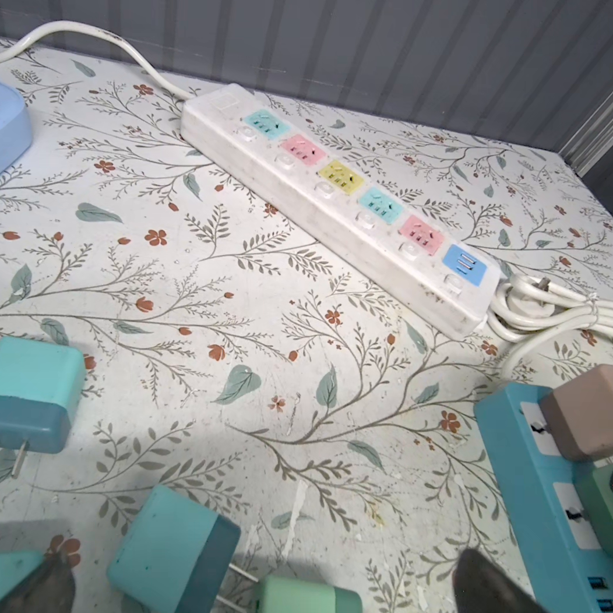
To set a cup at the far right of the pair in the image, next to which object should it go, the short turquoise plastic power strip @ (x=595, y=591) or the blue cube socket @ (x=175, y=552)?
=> the short turquoise plastic power strip
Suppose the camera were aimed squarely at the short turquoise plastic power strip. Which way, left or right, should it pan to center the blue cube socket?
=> left
